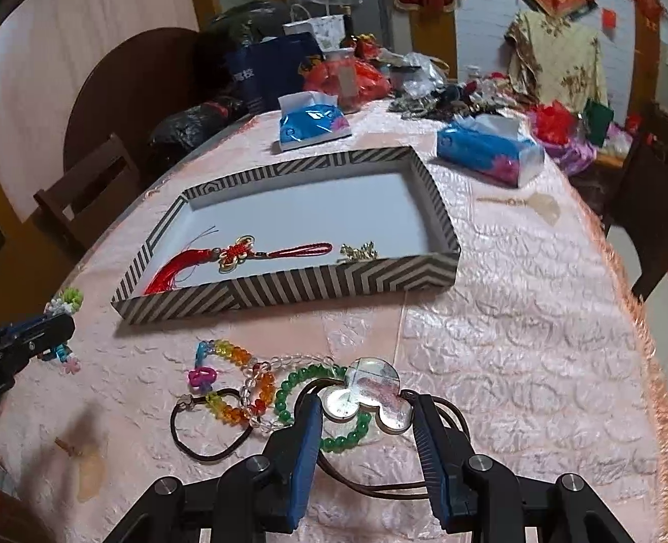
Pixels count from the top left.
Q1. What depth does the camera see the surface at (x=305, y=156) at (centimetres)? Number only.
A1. 51.3

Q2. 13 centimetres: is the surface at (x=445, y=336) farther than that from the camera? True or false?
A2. true

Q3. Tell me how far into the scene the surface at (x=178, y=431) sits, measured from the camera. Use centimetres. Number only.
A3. 18.6

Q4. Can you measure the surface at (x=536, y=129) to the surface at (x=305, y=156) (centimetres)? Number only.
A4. 159.7

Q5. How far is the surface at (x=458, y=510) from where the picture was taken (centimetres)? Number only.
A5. 5.3

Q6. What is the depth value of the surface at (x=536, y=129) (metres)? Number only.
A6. 1.383

